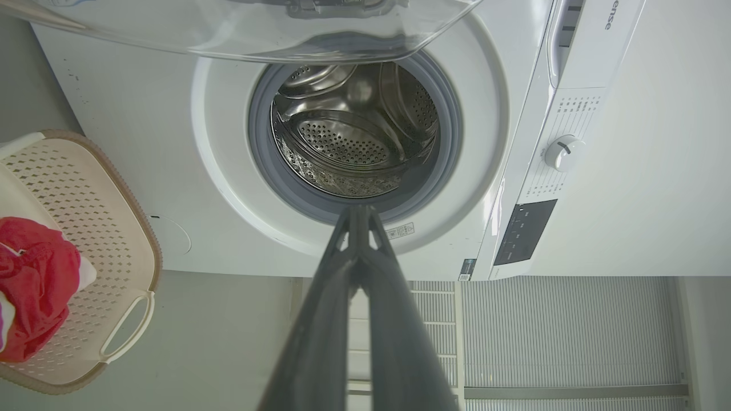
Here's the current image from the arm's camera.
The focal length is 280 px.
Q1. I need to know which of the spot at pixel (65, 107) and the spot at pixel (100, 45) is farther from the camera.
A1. The spot at pixel (65, 107).

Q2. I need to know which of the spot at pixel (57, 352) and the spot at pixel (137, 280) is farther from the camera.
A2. The spot at pixel (137, 280).

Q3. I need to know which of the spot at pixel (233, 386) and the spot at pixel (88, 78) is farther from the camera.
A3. The spot at pixel (233, 386).

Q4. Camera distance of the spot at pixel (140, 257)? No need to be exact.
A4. Around 47 cm.

